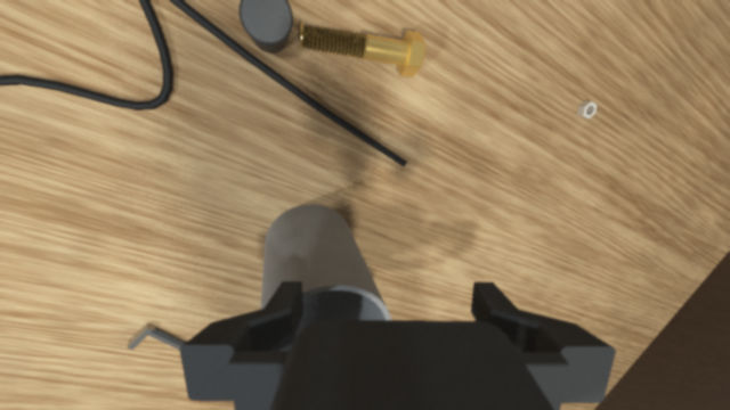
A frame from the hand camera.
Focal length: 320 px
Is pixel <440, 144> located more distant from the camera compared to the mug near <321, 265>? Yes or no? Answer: yes
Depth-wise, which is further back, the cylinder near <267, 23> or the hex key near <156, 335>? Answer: the hex key
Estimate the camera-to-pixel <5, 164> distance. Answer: around 20.0 centimeters
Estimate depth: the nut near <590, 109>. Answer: around 29.0 centimeters
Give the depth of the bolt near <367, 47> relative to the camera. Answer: around 20.8 centimeters
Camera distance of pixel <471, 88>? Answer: around 25.7 centimeters
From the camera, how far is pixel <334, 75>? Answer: around 22.8 centimeters
